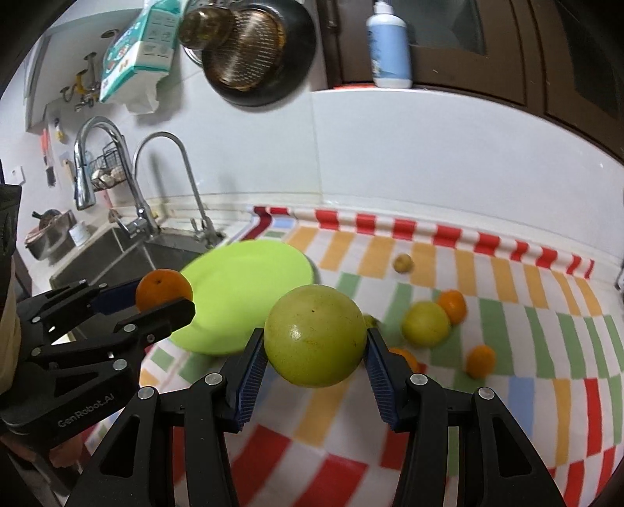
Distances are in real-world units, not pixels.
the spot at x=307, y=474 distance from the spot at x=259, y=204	45.3 cm
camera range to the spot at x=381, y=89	27.0 cm
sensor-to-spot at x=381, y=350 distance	9.3 cm
